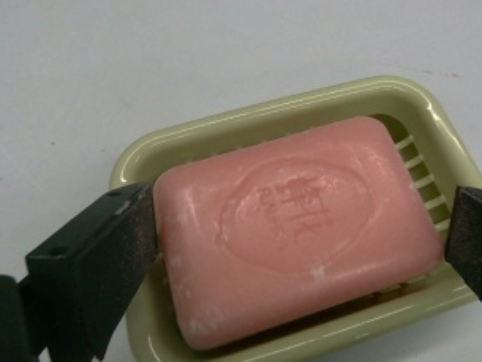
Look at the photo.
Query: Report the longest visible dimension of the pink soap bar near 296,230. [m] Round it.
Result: 0.07 m
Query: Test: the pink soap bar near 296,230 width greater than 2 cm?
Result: Yes
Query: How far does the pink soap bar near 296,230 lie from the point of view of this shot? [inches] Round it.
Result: 4 in
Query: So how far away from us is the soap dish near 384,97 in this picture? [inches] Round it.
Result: 5 in
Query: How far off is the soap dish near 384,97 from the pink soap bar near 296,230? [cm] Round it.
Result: 7 cm
